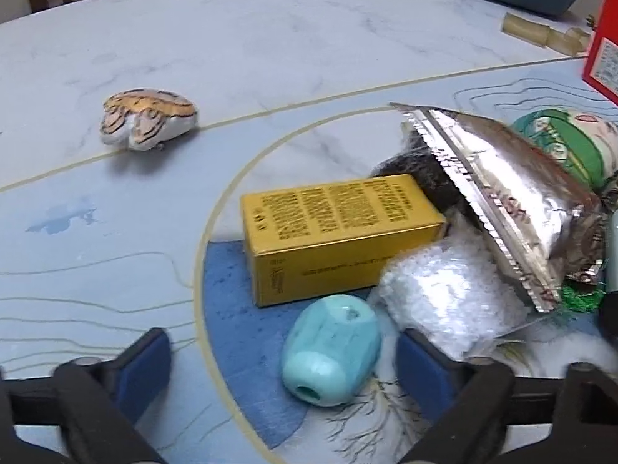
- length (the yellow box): 3 in
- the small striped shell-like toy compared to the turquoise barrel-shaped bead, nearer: The turquoise barrel-shaped bead
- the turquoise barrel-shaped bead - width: 1 in
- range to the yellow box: 6 in
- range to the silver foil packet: 6 in
